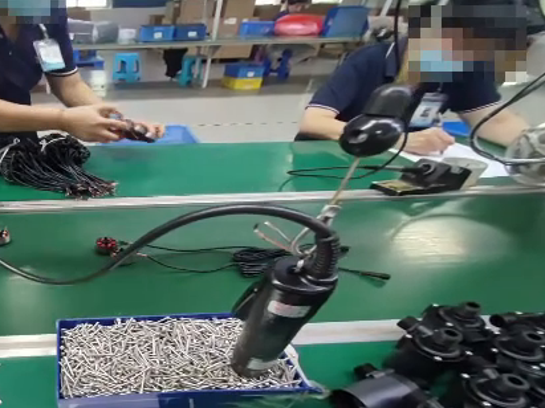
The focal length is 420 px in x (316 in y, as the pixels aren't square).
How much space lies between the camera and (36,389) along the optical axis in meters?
0.34

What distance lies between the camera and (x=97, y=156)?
46.61 inches

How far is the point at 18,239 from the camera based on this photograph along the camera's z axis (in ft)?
2.05

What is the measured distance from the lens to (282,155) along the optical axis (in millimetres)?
1359

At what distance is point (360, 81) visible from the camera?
4.966ft

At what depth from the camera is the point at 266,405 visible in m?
0.39

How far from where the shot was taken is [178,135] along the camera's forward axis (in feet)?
5.76

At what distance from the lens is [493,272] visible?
3.180ft
